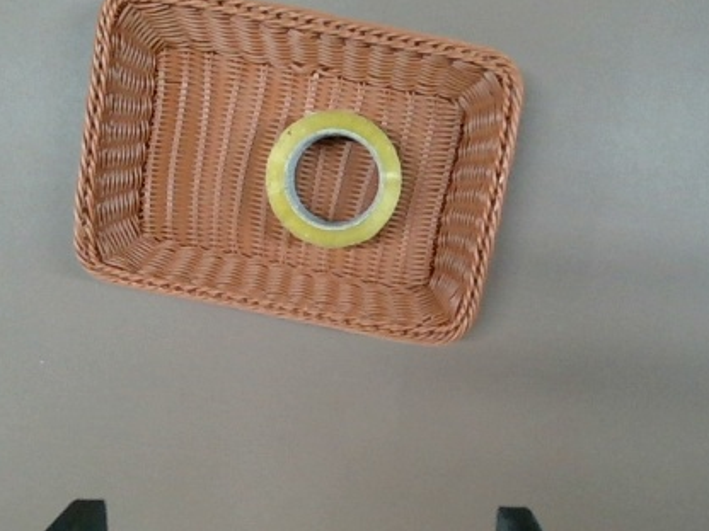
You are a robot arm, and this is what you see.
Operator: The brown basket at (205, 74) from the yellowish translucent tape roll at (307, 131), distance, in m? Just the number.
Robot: 0.119
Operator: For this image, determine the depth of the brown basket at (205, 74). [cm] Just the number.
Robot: 58.0
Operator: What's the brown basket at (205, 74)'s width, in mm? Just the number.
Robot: 245
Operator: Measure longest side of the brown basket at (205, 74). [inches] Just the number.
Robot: 13.5
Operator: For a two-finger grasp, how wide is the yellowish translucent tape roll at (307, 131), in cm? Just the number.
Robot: 11.1
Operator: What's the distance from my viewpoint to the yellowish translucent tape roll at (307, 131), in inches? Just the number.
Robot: 21.2
